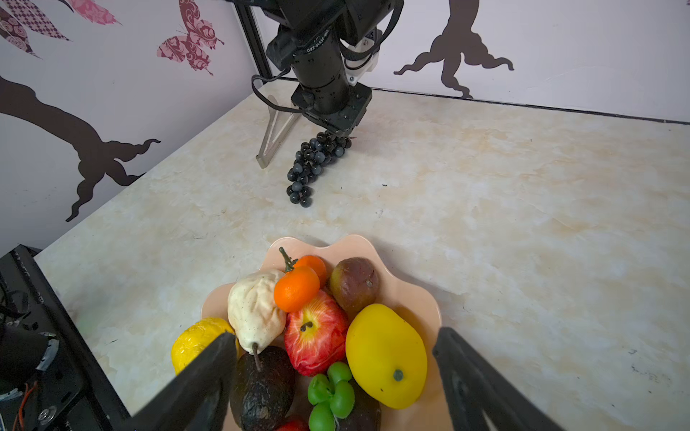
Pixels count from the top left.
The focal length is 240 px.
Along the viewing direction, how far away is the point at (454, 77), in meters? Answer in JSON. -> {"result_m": 0.559}
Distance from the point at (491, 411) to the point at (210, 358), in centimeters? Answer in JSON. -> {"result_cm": 8.3}
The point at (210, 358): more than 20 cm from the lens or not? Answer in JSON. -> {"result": false}
